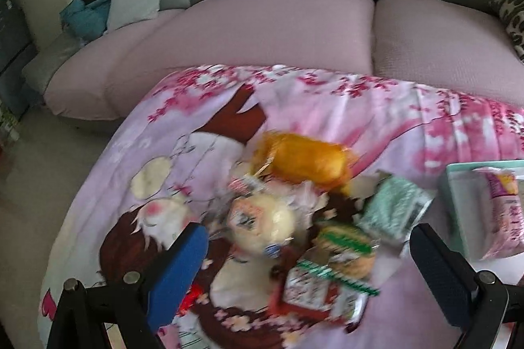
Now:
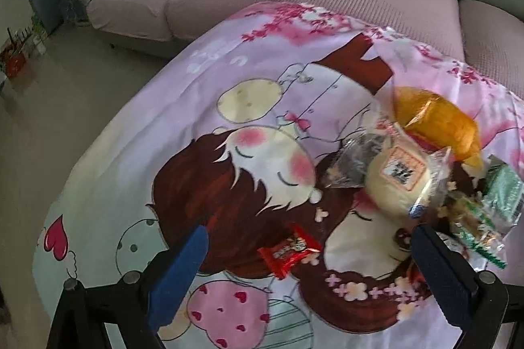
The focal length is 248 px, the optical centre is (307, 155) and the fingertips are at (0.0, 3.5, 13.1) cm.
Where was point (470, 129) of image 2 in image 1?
[335, 154]
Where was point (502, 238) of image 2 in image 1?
[396, 256]
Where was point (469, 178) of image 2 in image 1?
[351, 201]
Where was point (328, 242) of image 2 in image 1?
[214, 284]
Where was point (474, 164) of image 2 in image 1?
[355, 185]
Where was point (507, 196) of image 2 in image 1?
[392, 212]
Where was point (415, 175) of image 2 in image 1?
[258, 221]
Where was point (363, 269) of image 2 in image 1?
[244, 304]
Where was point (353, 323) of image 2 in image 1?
out of view
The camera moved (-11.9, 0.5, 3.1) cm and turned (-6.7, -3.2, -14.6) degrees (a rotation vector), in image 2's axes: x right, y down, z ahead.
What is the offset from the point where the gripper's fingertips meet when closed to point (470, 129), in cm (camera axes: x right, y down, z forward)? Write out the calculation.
Match in image 1: (335, 154)
Lens distortion: too large to triangulate
Depth ≈ 20.3 cm
Right of the camera ≈ 16.0 cm
Down from the camera ≈ -2.6 cm
Offset = (right, down, depth) - fingertips = (16.0, -2.6, 20.3) - (0.0, 3.5, 13.1) = (16.0, -6.1, 7.2) cm
Between the fingers? no
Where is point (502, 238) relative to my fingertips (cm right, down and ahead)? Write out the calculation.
Match in image 1: (396, 256)
Lens distortion: too large to triangulate
Depth ≈ 17.9 cm
Right of the camera ≈ 19.4 cm
Down from the camera ≈ 8.2 cm
Offset = (right, down, depth) - fingertips = (19.4, 8.2, 17.9) - (0.0, 3.5, 13.1) = (19.4, 4.7, 4.8) cm
Between the fingers? no
